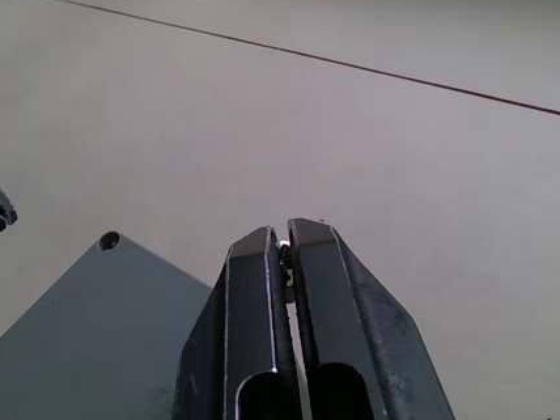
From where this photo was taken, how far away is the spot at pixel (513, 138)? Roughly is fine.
23 centimetres
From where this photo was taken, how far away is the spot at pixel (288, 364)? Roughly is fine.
7 centimetres
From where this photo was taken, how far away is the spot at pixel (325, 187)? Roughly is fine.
23 centimetres
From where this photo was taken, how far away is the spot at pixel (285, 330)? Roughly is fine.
7 centimetres
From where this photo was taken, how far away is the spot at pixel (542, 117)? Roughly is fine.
23 centimetres
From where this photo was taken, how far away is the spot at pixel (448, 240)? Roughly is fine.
20 centimetres
